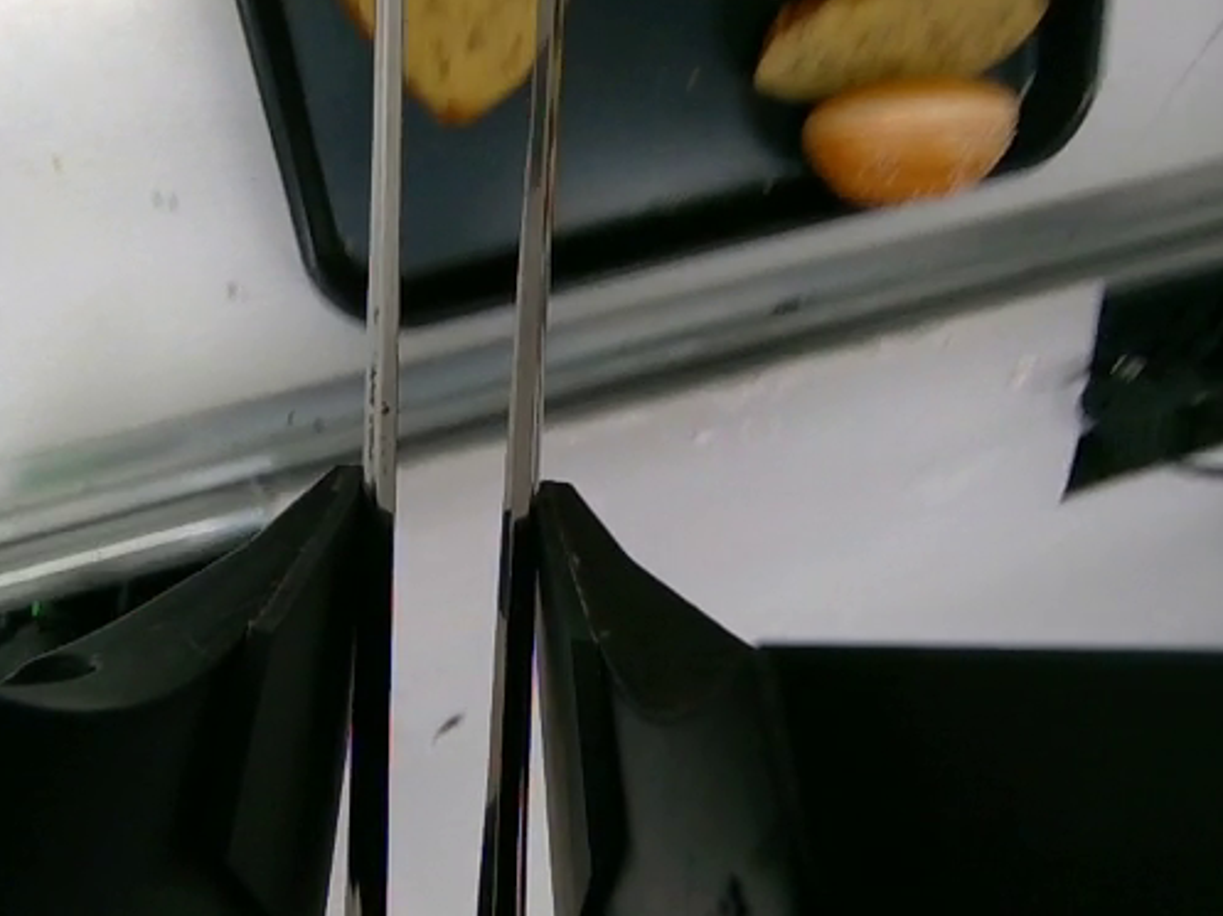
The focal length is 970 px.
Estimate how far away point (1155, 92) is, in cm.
44.3
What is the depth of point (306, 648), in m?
0.093
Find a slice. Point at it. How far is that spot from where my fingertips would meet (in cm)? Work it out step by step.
Where the fingertips would meet: at (447, 491), depth ≈ 14.9 cm
Slice: at (899, 23), depth ≈ 35.7 cm
Forward = object depth − fingertip depth = 35.7 − 14.9 = 20.8 cm
Right of the fingertips ≈ 15.9 cm
Down from the fingertips ≈ -15.0 cm
Straight-line distance = √(forward² + right² + down²) = √(20.8² + 15.9² + (-15.0)²) = 30.2 cm
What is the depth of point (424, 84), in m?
0.329
